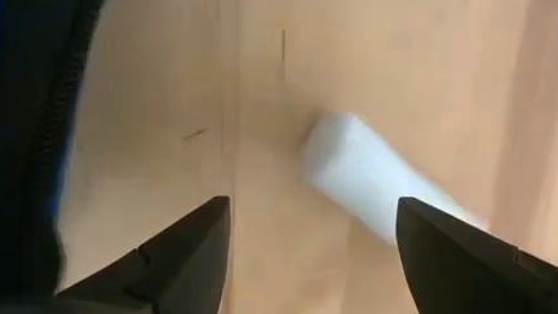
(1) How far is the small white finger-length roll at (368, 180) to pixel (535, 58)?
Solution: 8.8 cm
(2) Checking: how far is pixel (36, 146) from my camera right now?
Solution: 11.8 cm
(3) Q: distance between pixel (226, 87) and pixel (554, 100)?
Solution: 13.8 cm
